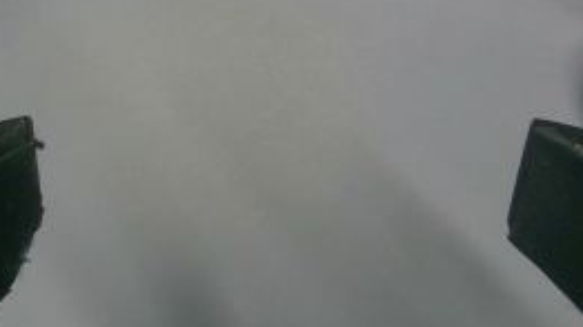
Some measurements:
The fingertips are 84 mm off the work surface.
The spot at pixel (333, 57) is 0 mm above the work surface.
